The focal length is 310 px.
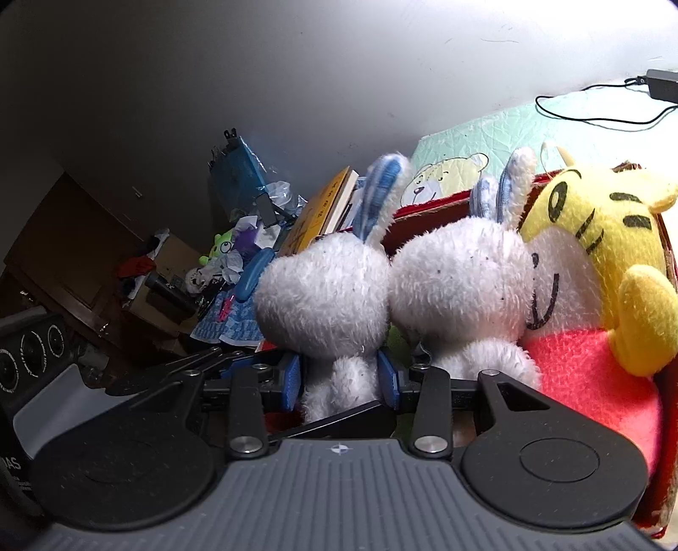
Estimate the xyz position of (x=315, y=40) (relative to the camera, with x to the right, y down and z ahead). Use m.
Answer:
(-0.050, -0.465, 0.500)

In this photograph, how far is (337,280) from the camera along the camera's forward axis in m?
0.143

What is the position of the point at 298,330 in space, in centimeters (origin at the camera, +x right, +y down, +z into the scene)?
(-2.0, 2.5, 14.3)

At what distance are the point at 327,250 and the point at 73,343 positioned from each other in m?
2.739

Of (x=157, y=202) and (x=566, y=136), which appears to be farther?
(x=157, y=202)

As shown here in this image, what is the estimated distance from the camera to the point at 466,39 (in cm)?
39.4

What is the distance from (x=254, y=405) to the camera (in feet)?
0.239

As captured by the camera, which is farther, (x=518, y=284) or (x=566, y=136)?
(x=566, y=136)

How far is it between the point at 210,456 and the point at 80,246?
2668mm

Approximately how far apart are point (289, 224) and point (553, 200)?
2.431 ft

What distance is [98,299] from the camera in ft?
6.163

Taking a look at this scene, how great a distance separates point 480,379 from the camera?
0.085 meters

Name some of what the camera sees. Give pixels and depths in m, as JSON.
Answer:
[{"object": "yellow tiger plush", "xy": [593, 225], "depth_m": 0.097}, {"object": "white rabbit plush", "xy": [326, 293], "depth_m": 0.141}]

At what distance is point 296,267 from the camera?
146 mm

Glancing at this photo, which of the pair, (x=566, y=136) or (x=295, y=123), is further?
(x=295, y=123)

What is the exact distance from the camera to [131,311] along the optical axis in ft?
3.259

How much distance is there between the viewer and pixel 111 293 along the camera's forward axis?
1.943 meters

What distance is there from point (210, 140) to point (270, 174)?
0.255 meters
